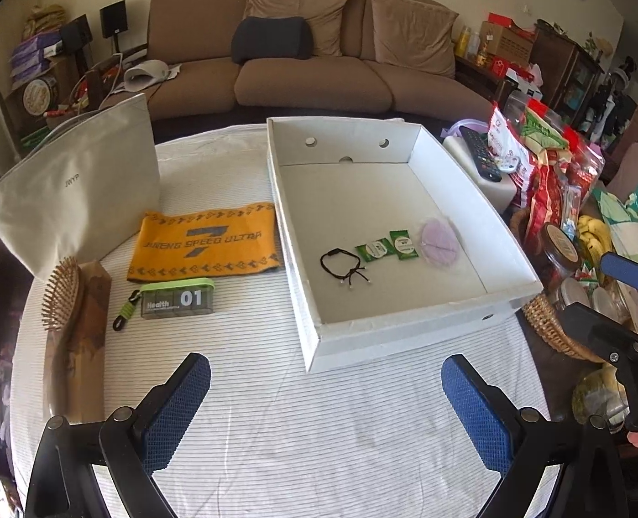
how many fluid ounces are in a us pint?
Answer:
there are 16 fluid ounces in a us pint.
Find which of the point at [248, 81] and the point at [107, 370] lies farther from the camera.
Answer:
The point at [248, 81]
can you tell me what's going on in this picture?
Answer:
a gripper with two blue-padded jaws is over a table with a striped white cloth, an open white box and assorted household items, with a brown couch behind.
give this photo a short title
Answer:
robot gripper facing a cluttered table
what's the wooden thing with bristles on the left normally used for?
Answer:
it's a hairbrush, used for brushing and detangling hair.
